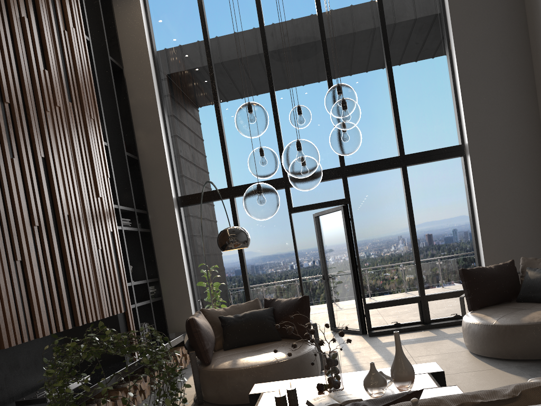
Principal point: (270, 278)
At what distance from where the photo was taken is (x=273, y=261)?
710cm

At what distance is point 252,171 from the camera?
347 centimetres

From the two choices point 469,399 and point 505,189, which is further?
point 505,189

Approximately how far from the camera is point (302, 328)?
16.8 ft

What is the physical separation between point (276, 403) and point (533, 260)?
401cm

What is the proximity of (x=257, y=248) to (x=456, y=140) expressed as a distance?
3.28 m

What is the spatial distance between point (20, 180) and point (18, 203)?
25cm

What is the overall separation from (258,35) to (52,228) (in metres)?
4.54

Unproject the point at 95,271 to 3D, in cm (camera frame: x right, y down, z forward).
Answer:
(-185, -7, 490)

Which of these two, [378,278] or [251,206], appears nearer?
[251,206]

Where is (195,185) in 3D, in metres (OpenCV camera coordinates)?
(-1.17, -1.44, 7.19)

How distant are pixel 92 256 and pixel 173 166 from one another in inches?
106

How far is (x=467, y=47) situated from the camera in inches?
248

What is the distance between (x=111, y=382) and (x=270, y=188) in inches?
110

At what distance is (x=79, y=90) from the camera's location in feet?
16.9

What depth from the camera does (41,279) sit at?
4015mm

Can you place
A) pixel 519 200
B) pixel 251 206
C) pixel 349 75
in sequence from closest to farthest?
pixel 251 206 → pixel 519 200 → pixel 349 75

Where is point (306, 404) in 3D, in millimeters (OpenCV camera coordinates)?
(238, 840, 3088)

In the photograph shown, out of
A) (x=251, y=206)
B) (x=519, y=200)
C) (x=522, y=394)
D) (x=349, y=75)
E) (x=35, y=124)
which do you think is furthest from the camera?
(x=349, y=75)

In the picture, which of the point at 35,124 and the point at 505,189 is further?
the point at 505,189

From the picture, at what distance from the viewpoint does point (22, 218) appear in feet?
12.7

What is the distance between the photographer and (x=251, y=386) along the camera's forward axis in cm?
438

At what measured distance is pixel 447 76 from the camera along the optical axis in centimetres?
660
